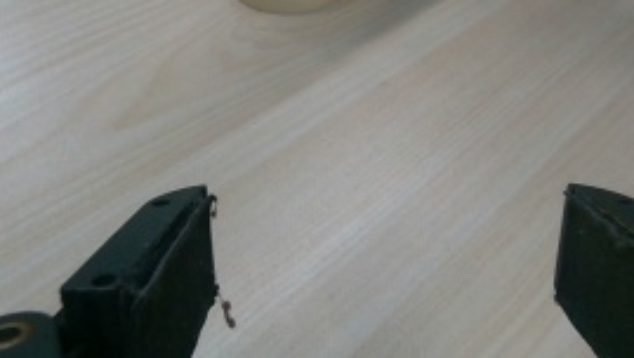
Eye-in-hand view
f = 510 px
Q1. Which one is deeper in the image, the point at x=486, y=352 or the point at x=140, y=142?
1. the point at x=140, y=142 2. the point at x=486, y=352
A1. 1

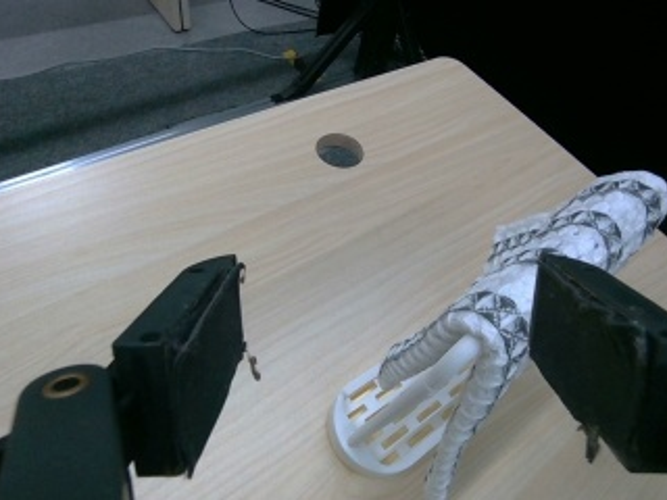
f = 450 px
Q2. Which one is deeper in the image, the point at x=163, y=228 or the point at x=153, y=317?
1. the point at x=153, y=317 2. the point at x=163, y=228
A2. 2

